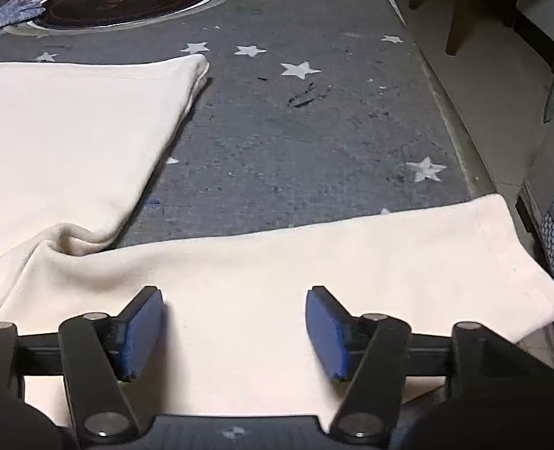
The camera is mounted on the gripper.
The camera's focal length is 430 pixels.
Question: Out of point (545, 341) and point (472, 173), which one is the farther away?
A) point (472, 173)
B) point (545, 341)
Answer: A

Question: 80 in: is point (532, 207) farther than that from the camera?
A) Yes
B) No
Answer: B

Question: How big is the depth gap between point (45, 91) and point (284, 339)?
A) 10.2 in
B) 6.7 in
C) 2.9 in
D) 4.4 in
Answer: D

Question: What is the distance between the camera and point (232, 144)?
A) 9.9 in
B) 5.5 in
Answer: A

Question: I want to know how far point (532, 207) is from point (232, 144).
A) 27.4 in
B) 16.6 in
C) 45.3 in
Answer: C

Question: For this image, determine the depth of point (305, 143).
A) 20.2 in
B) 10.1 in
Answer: B

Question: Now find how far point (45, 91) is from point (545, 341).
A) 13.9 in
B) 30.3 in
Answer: A

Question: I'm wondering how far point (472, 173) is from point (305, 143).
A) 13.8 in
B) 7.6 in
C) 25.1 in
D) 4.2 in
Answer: D

